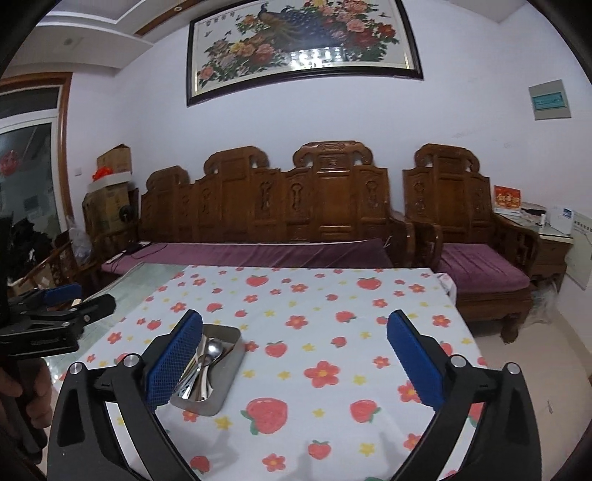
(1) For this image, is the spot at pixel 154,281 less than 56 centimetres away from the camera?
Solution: No
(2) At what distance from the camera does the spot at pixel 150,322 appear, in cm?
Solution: 57.0 centimetres
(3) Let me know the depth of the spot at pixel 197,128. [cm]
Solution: 152.4 centimetres
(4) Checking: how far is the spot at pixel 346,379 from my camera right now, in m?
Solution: 0.380 metres
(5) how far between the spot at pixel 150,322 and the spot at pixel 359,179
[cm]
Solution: 133.6 centimetres
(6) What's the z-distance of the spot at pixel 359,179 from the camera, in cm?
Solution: 136.0 centimetres
